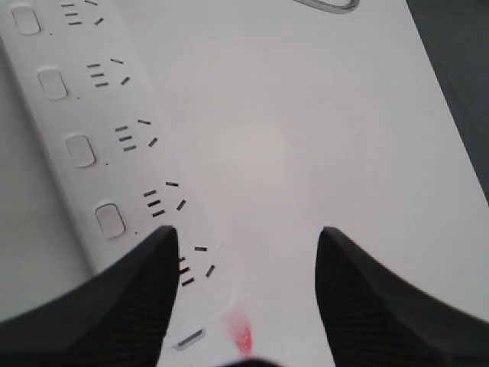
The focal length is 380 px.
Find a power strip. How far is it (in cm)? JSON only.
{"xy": [105, 137], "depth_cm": 21.9}
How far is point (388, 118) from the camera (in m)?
0.377
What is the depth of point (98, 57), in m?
0.233
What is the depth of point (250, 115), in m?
0.309
